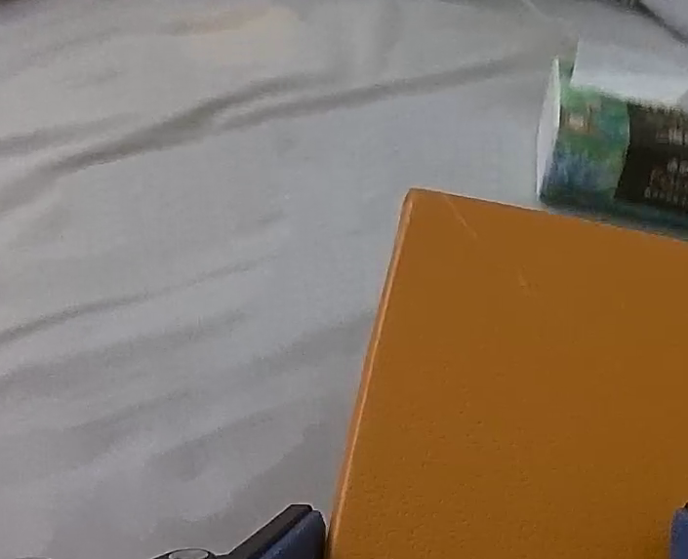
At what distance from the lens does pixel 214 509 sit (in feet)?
0.795

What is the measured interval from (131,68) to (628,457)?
0.431 meters

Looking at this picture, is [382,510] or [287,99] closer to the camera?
[382,510]

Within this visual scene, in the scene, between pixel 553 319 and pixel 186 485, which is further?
pixel 186 485

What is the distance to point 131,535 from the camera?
23.5 cm

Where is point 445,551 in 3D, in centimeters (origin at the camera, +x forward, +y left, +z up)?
(13.0, -1.8, -5.1)

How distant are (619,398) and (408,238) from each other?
6.5 cm

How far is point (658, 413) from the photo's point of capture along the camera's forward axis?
14.6 centimetres

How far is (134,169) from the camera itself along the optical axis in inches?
15.23

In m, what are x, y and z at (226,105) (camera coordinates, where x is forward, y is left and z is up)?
(0.434, 0.074, 0.105)

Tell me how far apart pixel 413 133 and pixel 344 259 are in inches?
4.49

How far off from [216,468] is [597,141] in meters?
0.234

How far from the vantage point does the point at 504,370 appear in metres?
0.155

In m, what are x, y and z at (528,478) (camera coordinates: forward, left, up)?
(0.139, -0.036, -0.040)

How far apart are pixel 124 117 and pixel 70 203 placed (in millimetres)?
83

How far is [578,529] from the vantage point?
13.1 centimetres

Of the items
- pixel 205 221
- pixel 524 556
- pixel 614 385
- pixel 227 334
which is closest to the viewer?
pixel 524 556

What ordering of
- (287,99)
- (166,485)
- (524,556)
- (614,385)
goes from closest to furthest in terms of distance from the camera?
(524,556), (614,385), (166,485), (287,99)

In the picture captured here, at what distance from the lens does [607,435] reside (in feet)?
0.471

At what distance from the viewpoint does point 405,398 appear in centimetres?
15.3

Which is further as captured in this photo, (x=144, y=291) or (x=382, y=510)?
(x=144, y=291)

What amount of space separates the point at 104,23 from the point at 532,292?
475 millimetres

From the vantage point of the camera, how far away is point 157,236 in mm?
346
